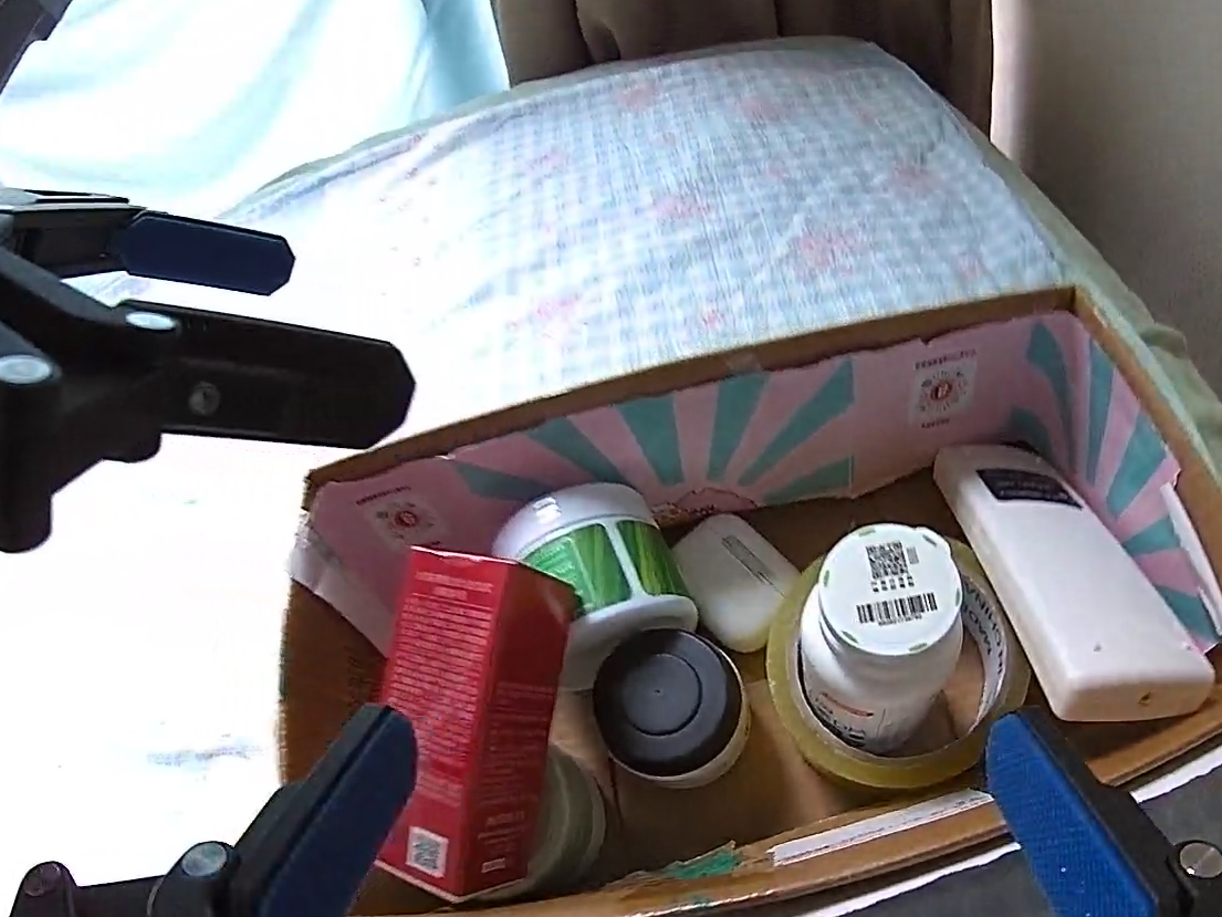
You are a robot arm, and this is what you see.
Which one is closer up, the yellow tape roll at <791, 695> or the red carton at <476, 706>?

The red carton

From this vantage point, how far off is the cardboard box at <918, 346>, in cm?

23.8 centimeters

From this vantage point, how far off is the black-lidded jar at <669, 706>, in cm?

23.2 centimeters

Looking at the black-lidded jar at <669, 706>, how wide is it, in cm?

5.3 centimeters

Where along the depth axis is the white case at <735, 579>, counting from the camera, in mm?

285 millimeters

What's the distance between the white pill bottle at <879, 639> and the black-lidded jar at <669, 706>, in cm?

8.9 centimeters

